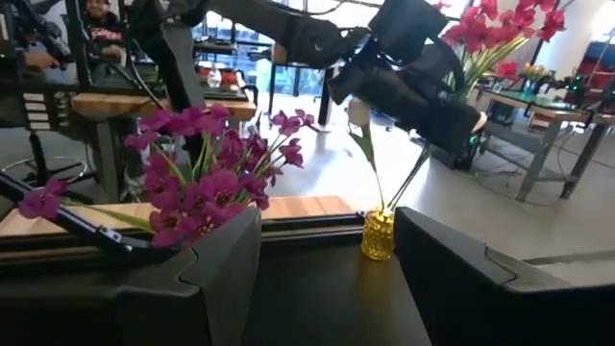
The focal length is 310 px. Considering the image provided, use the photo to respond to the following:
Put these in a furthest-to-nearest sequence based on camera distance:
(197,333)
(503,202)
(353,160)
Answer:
(353,160) > (503,202) > (197,333)

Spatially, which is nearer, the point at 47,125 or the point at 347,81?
the point at 347,81

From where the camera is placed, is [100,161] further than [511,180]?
No

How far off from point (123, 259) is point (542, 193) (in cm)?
344.0

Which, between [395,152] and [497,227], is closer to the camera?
[497,227]

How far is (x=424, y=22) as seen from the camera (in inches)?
13.50

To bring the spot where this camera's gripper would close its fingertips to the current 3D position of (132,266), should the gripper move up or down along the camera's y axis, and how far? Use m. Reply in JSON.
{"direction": "down", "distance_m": 0.137}

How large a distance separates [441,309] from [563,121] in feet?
10.32

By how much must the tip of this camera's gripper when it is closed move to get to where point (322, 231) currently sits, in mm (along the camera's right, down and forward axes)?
(22, 101, 510)

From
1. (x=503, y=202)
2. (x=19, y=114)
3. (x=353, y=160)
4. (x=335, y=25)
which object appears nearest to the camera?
(x=335, y=25)

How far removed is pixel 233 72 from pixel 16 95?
3.592 feet

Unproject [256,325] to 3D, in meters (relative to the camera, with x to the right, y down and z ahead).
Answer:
(-0.069, 0.215, 0.432)

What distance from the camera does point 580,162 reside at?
2767 millimetres

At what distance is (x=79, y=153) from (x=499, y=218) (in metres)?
3.20

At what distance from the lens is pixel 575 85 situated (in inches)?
101.84

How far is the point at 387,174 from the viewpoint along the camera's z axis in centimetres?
295.3

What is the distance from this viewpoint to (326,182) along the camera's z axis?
8.906ft

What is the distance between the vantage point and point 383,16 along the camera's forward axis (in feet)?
1.18

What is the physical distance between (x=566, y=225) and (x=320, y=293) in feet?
9.13

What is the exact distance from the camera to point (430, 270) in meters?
0.08

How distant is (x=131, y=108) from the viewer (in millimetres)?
1340

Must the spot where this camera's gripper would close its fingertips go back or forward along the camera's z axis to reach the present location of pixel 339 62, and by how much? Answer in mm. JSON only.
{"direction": "forward", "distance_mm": 274}

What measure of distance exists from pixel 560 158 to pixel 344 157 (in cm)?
200.7

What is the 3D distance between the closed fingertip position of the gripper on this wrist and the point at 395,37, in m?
0.31

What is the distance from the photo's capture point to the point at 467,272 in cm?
6.7

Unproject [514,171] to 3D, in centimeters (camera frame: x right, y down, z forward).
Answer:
(210.2, 1.4, 313.0)

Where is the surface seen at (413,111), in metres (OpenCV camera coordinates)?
(0.141, -0.077, 0.409)
